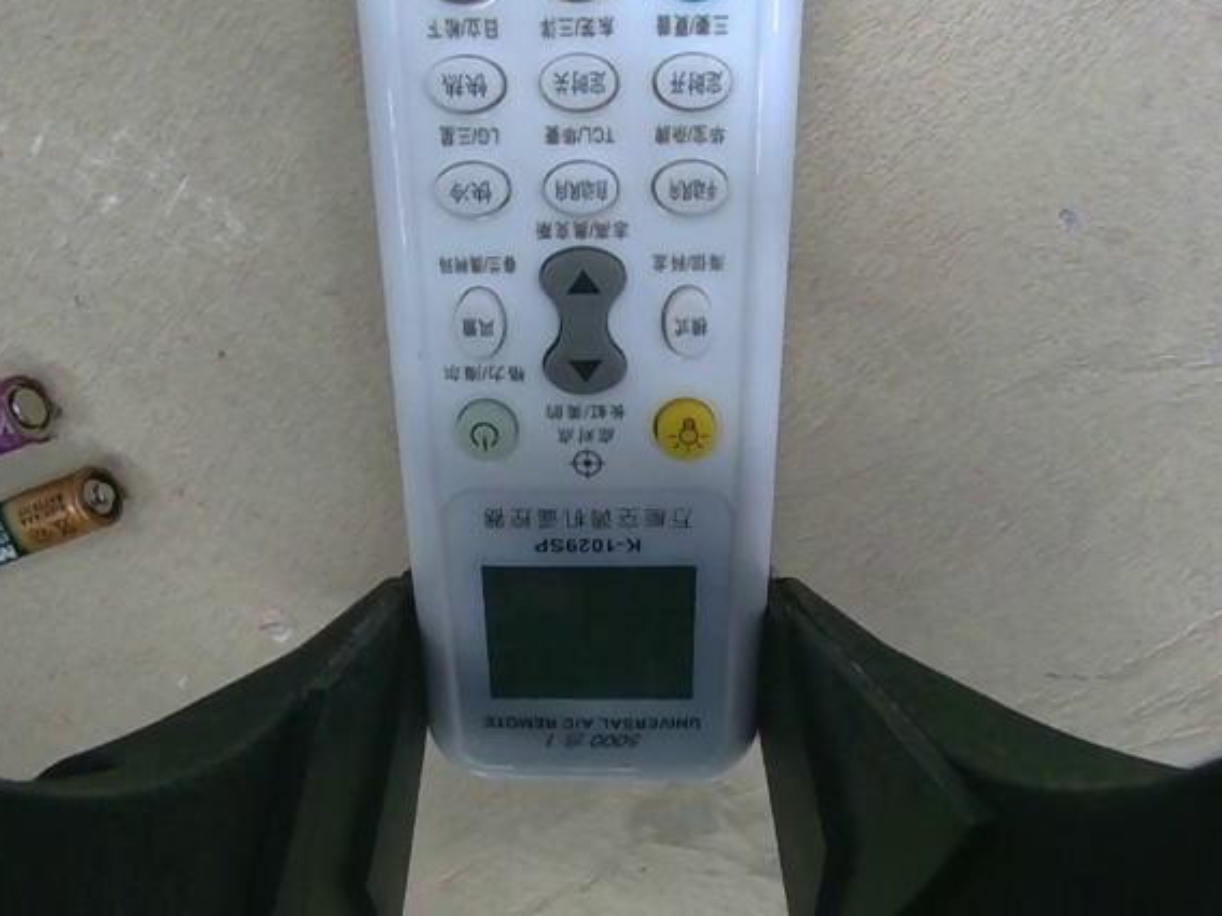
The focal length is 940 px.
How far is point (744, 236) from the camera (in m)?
0.10
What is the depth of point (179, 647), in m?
0.16
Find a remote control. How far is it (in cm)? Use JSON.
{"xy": [580, 5], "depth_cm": 9.6}
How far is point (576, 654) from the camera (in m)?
0.12
